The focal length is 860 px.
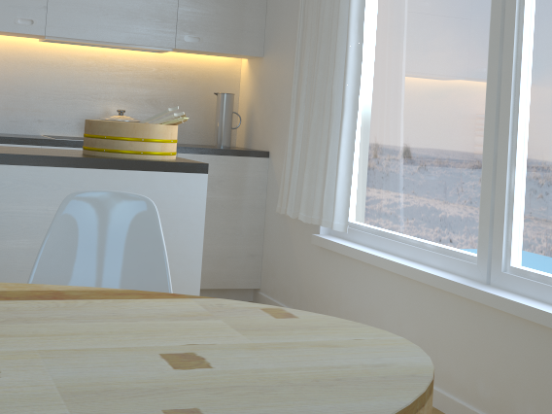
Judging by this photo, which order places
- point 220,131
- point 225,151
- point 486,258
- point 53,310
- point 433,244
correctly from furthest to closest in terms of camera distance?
point 220,131 → point 225,151 → point 433,244 → point 486,258 → point 53,310

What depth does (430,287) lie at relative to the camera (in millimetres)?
3767

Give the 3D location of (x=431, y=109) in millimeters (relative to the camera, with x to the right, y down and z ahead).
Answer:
(706, -445, 3924)

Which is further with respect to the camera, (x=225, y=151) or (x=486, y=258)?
(x=225, y=151)

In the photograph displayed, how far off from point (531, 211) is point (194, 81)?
9.76 feet

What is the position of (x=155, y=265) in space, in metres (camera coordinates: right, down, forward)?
(-0.33, 0.16, 2.37)

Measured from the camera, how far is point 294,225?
5.01m

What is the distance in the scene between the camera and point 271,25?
5.39 metres

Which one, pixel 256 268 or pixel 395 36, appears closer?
pixel 395 36

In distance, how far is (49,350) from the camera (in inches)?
56.0

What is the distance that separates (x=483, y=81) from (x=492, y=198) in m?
0.49

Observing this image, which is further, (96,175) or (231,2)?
(231,2)

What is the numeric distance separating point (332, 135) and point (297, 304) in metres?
1.08

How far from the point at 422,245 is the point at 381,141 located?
0.63 meters

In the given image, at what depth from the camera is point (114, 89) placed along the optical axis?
18.1 ft

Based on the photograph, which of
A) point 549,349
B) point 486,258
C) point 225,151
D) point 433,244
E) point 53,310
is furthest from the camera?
point 225,151

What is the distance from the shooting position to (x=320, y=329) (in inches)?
67.4

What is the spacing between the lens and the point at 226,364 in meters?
1.42

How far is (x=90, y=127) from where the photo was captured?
3334 millimetres

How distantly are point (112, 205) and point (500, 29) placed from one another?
1837 mm

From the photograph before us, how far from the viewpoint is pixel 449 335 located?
11.9 ft

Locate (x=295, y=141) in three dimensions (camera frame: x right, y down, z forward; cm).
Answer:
(11, -36, 476)

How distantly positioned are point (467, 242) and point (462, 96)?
24.3 inches
